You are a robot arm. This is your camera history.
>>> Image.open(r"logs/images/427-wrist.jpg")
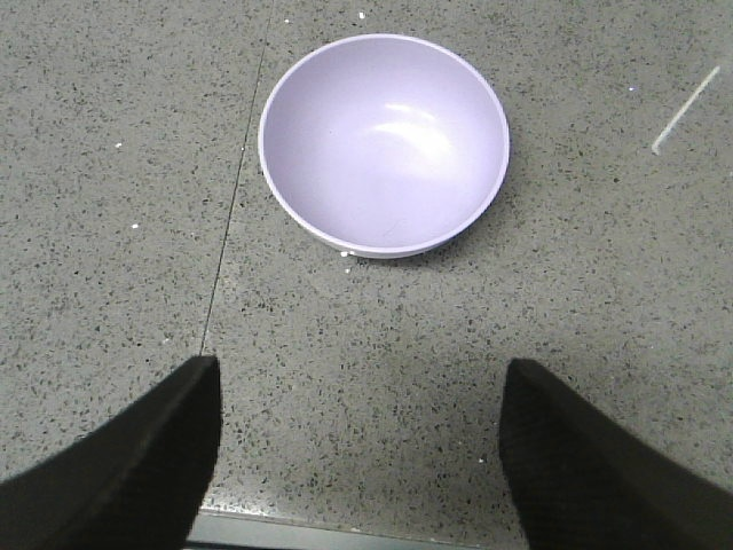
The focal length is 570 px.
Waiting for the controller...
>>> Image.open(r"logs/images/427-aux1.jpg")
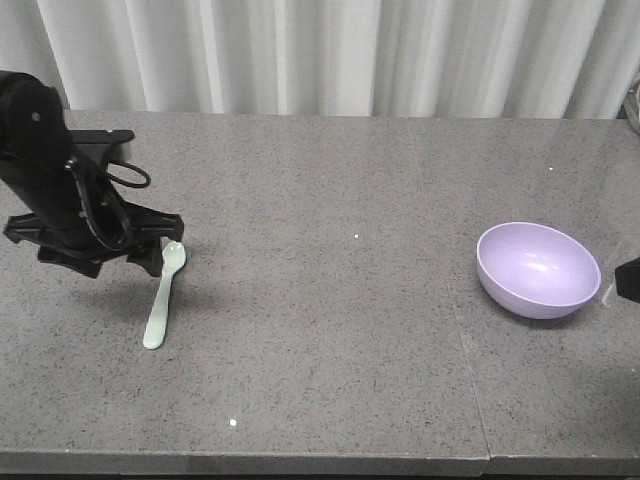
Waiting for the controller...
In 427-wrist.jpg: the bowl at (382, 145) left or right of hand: Right
